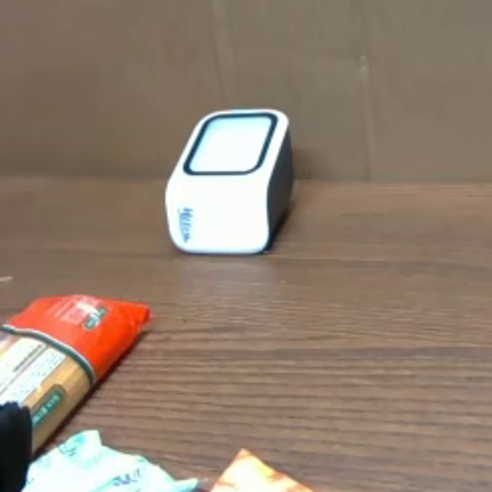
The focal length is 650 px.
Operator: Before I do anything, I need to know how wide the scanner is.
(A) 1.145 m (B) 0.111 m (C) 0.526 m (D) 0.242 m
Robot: B
